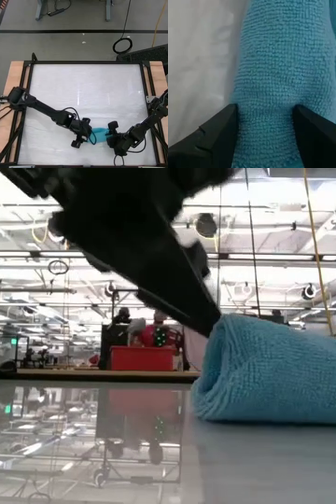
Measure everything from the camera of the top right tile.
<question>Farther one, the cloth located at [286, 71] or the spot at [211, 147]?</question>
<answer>the cloth located at [286, 71]</answer>
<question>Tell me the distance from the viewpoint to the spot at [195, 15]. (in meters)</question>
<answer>Roughly 0.124m from the viewpoint.</answer>
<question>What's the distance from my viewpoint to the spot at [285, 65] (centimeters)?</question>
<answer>9.5cm or so.</answer>
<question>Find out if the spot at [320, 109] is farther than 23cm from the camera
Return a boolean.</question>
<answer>False</answer>
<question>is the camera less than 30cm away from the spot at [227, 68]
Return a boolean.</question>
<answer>True</answer>
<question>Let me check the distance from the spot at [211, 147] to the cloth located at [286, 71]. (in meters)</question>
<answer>Somewhere around 0.052m.</answer>
